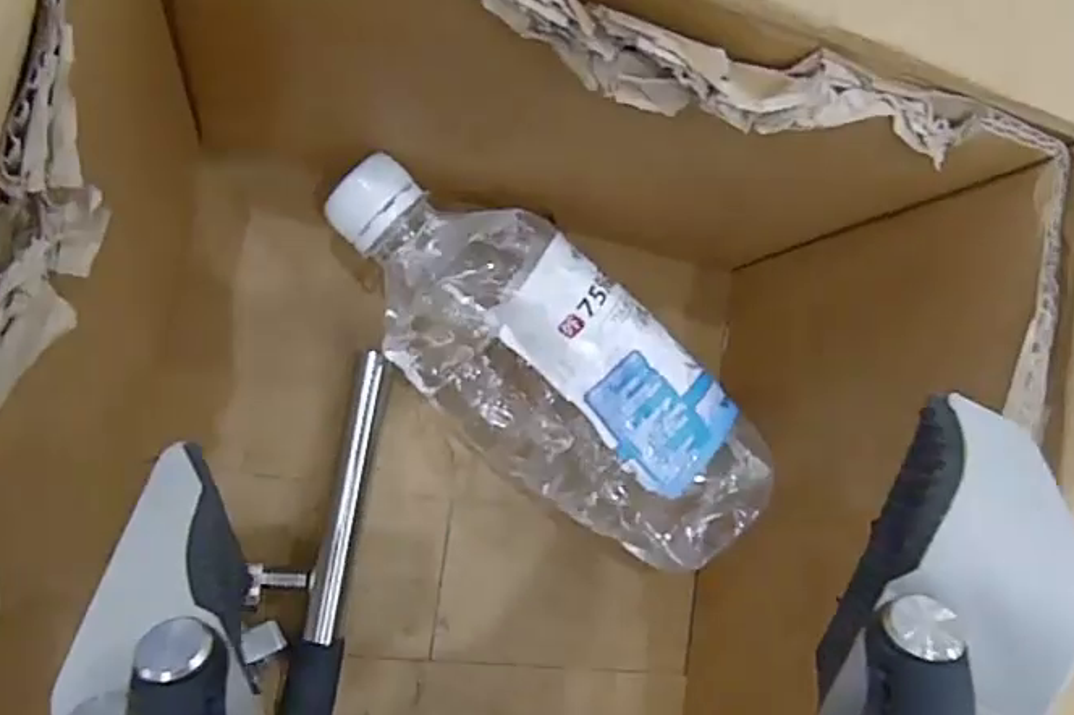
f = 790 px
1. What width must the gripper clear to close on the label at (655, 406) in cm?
3.9 cm.
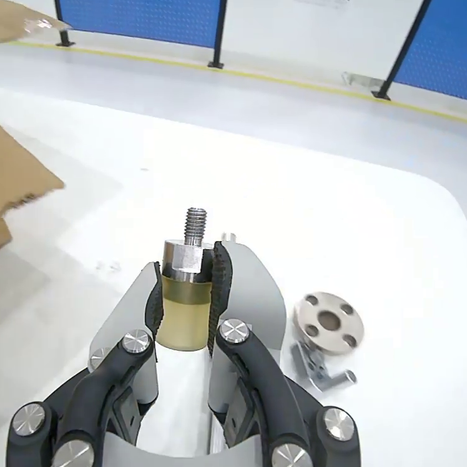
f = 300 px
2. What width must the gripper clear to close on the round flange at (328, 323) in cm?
5.7 cm.
